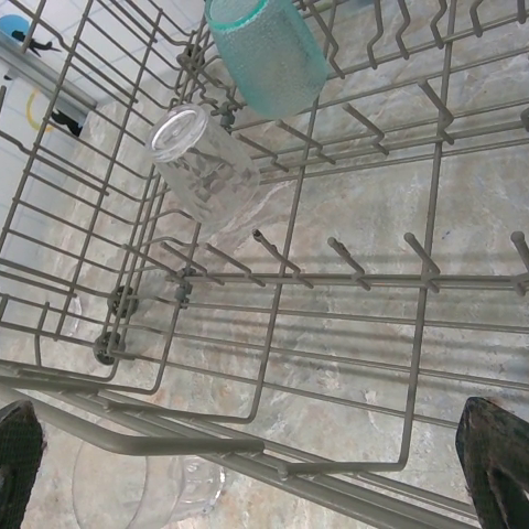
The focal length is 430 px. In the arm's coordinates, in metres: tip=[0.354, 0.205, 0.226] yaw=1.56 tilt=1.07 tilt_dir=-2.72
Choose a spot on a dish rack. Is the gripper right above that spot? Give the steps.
Dish rack: at (345, 277)
Going straight down, the gripper lands at: (475, 458)
Gap right in the picture ≈ -0.056 m
Gap up in the picture ≈ 0.124 m
Picture right, in the arm's axes = (cos(yaw), sin(yaw)) = (cos(1.56), sin(1.56)) = (0.011, 1.000)
Picture up, in the arm's axes = (-sin(yaw), cos(yaw)) = (-1.000, 0.011)
Move = gap right · picture right + gap up · picture up = -0.056 · (0.011, 1.000) + 0.124 · (-1.000, 0.011) = (-0.125, -0.055) m
Target = tip + move = (0.354, 0.205) + (-0.125, -0.055) = (0.229, 0.150) m
Distance to move = √((-0.125)² + (-0.055)²) = 0.137 m
Lined up (within 0.02 m)? 0.137 ≥ 0.02, so no
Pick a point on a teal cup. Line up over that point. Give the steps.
Teal cup: at (268, 56)
Going straight down, the gripper lands at: (475, 458)
Gap right in the picture ≈ -0.055 m
Gap up in the picture ≈ 0.271 m
Picture right, in the arm's axes = (cos(yaw), sin(yaw)) = (cos(1.56), sin(1.56)) = (0.011, 1.000)
Picture up, in the arm's axes = (-sin(yaw), cos(yaw)) = (-1.000, 0.011)
Move = gap right · picture right + gap up · picture up = -0.055 · (0.011, 1.000) + 0.271 · (-1.000, 0.011) = (-0.272, -0.052) m
Target = tip + move = (0.354, 0.205) + (-0.272, -0.052) = (0.082, 0.153) m
Distance to move = √((-0.272)² + (-0.052)²) = 0.277 m
Lined up before moving (within 0.02 m)? 0.277 ≥ 0.02, so no
